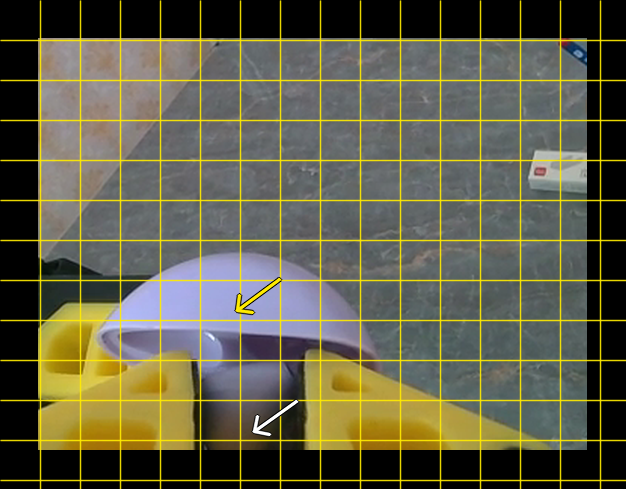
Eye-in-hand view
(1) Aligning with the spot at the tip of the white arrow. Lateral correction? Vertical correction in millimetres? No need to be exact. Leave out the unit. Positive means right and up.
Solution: (0, -4)
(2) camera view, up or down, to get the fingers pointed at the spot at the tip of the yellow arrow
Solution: up
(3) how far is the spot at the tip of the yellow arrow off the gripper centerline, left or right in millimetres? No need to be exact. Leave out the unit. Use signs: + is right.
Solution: -3
